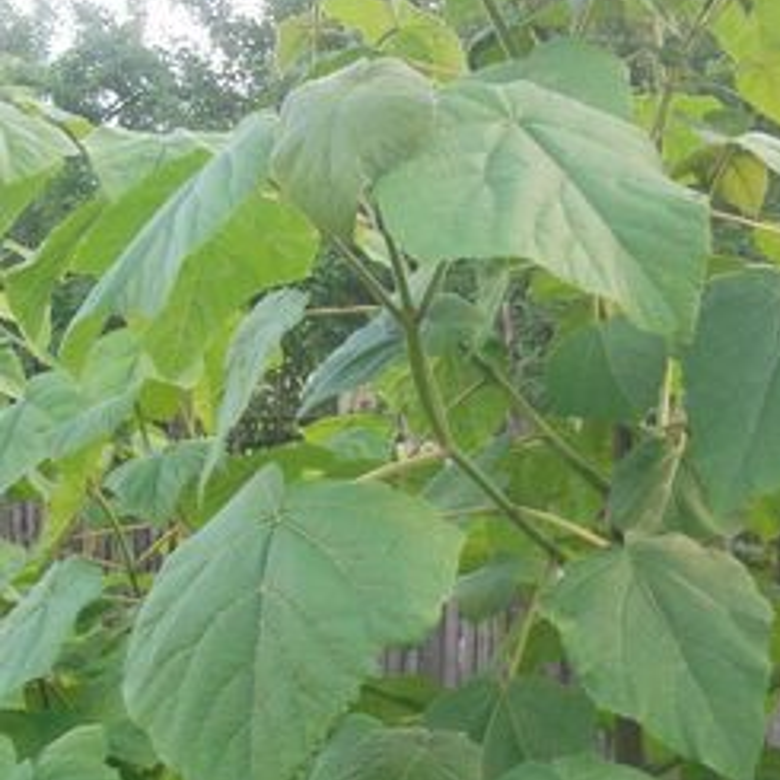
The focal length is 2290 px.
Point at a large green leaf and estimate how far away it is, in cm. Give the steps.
Position in the image: (278, 628)
Edges: (167, 759), (396, 498)
Span in pixels = √((396 - 167)² + (759 - 498)²) = 347 px
Physical span ≈ 30.8 cm
Depth = focal length · physical span / span in pixels = 2290 · 30.8 / 347 = 203.3 cm
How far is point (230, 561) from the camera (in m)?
2.066
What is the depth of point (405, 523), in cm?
209.2
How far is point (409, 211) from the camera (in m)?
1.936
